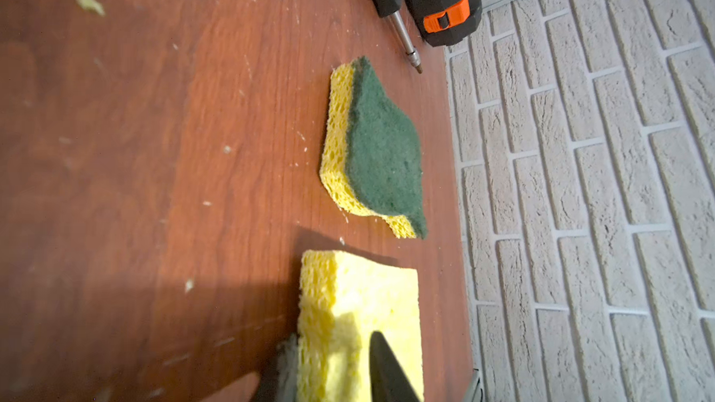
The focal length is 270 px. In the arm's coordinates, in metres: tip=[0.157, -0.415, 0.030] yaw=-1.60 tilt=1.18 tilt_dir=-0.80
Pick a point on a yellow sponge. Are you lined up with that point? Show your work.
Yellow sponge: pixel (364, 295)
Going straight down, the gripper lands at: (335, 341)
Error right in the picture ≈ 0.006 m
Error up in the picture ≈ 0.014 m
Picture right, in the arm's axes = (cos(yaw), sin(yaw)) = (cos(-1.60), sin(-1.60)) = (-0.029, -1.000)
Picture up, in the arm's axes = (-sin(yaw), cos(yaw)) = (1.000, -0.029)
Move = error right × picture right + error up × picture up = 0.006 × (-0.029, -1.000) + 0.014 × (1.000, -0.029) = (0.014, -0.006) m
New position = tip + move = (0.157, -0.415) + (0.014, -0.006) = (0.171, -0.421) m
Length of the move = √(0.014² + (-0.006)²) = 0.015 m
Lined up (within 0.02 m)? 0.015 < 0.02, so yes
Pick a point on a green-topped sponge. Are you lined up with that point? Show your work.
Green-topped sponge: pixel (381, 150)
Going straight down, the gripper lands at: (335, 341)
Error right in the picture ≈ 0.038 m
Error up in the picture ≈ 0.079 m
Picture right, in the arm's axes = (cos(yaw), sin(yaw)) = (cos(-1.60), sin(-1.60)) = (-0.029, -1.000)
Picture up, in the arm's axes = (-sin(yaw), cos(yaw)) = (1.000, -0.029)
Move = error right × picture right + error up × picture up = 0.038 × (-0.029, -1.000) + 0.079 × (1.000, -0.029) = (0.078, -0.040) m
New position = tip + move = (0.157, -0.415) + (0.078, -0.040) = (0.235, -0.455) m
Length of the move = √(0.078² + (-0.040)²) = 0.088 m
Lined up (within 0.02 m)? 0.088 ≥ 0.02, so no
